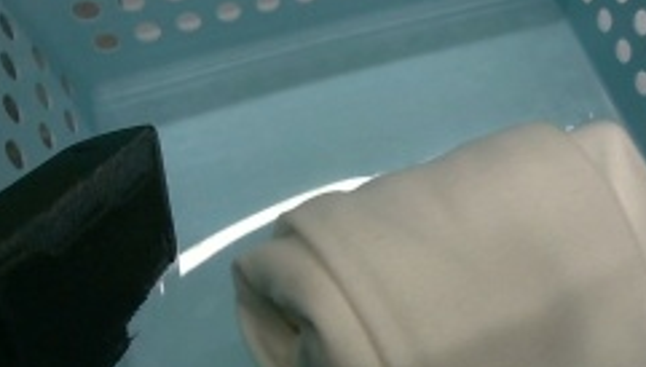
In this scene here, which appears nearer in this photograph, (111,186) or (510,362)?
(111,186)

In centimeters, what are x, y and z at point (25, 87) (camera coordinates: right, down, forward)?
(-9.0, -3.0, 19.3)

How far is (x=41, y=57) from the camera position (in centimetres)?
21.2

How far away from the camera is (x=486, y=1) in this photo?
0.24m

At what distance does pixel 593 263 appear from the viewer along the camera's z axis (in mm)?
120

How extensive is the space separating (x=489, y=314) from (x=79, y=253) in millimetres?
78

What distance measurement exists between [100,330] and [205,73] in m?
0.18

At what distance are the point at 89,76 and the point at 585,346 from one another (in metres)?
0.20

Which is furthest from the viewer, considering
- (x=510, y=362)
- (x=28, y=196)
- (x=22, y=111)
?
(x=22, y=111)

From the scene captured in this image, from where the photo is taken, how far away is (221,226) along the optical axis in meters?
0.21

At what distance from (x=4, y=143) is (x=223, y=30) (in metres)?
0.09

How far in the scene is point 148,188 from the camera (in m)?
0.09

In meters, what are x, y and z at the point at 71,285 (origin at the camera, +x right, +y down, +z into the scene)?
(-0.028, 0.011, 0.071)

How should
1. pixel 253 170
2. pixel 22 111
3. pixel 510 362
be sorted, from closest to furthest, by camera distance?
1. pixel 510 362
2. pixel 22 111
3. pixel 253 170

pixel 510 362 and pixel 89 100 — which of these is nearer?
pixel 510 362

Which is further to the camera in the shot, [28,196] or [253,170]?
[253,170]

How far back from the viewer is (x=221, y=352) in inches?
7.74

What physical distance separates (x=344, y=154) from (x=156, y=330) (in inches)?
3.44

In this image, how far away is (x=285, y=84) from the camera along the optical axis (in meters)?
0.23

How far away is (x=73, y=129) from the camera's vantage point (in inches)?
8.63

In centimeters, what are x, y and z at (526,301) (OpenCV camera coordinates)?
(4.3, 2.5, 11.7)

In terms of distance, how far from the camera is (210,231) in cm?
21.3

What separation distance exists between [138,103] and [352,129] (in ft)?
0.28
